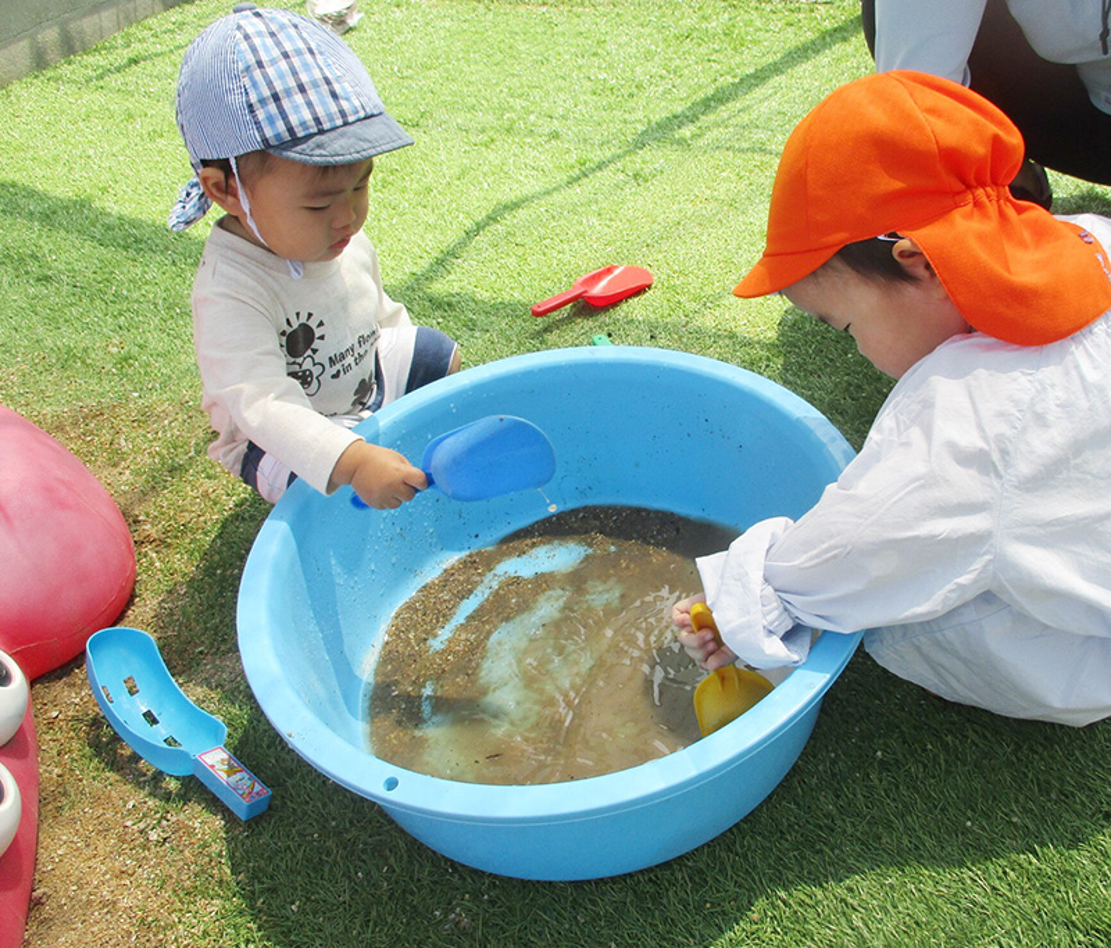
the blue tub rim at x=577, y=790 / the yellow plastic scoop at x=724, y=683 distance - 26 centimetres
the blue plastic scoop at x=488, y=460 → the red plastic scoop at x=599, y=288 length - 50 centimetres
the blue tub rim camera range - 114 centimetres
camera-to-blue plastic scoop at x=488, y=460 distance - 150 centimetres
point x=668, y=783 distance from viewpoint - 114 centimetres
